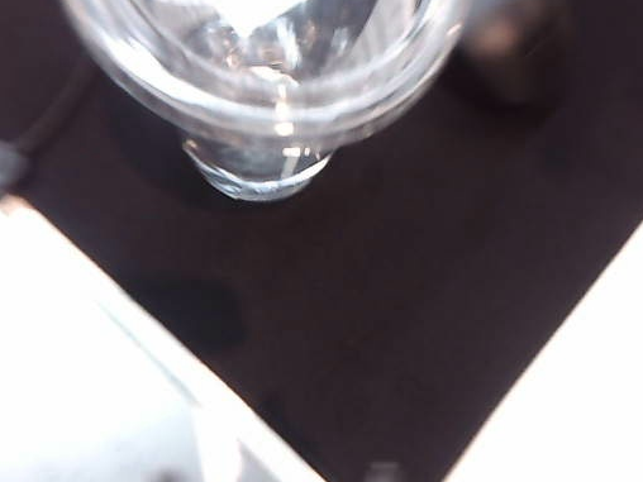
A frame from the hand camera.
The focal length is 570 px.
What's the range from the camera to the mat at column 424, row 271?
9.5 inches
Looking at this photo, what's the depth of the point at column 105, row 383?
7.8 inches
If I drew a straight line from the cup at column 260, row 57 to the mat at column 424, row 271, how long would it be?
5.4 inches
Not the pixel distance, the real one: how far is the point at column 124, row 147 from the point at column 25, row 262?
2.3 inches
